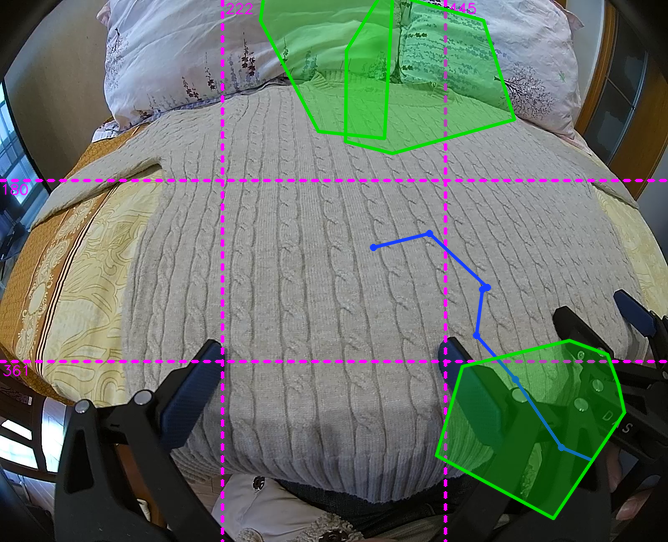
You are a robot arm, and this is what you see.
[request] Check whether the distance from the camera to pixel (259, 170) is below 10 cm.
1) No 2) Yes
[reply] 1)
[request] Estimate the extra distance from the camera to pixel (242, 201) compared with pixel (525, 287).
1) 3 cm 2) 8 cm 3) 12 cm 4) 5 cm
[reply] 1)
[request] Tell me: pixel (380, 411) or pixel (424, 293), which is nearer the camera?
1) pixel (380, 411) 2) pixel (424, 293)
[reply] 1)
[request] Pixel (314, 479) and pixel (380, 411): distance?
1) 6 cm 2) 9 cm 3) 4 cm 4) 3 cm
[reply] 3)
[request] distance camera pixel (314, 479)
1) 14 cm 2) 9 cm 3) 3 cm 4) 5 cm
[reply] 2)
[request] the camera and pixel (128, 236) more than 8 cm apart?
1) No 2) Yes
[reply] 2)
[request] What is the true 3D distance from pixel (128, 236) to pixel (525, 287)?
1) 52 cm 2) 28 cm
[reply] 2)
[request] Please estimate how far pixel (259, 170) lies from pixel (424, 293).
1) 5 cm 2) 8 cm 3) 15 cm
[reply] 3)
